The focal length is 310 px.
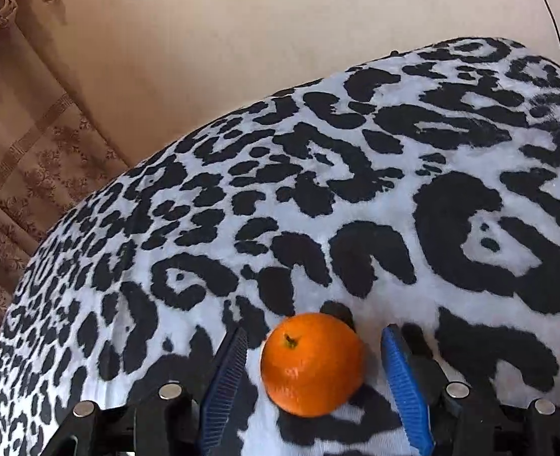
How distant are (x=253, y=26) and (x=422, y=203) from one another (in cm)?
82.6

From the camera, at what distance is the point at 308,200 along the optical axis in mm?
181

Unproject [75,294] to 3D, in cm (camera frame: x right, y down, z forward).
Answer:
(-19.5, 5.7, 24.0)

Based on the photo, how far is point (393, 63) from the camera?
0.238 meters

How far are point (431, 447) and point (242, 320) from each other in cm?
11.1

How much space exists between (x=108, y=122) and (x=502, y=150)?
1172mm

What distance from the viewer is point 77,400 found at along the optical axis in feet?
0.539

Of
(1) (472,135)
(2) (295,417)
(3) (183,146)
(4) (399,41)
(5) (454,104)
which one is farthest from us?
(4) (399,41)

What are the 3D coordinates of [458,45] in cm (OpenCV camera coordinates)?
(16.3, -18.1, 22.1)

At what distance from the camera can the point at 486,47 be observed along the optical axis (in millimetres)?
205

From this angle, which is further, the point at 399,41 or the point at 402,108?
the point at 399,41

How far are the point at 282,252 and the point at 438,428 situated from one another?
0.120 meters

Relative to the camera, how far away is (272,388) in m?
0.100

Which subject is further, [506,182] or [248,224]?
[248,224]

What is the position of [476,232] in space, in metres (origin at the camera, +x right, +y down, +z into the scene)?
(0.091, 0.001, 0.122)

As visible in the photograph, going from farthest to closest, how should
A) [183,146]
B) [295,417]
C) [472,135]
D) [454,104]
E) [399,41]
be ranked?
[399,41] > [183,146] > [454,104] > [472,135] > [295,417]

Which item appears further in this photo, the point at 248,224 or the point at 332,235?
the point at 248,224

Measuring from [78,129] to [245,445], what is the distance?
1.156 m

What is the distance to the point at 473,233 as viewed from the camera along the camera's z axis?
4.84 inches

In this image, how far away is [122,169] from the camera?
1.058 m

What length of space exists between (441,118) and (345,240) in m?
0.112

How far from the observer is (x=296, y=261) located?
158mm

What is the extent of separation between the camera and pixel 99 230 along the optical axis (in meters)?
0.281
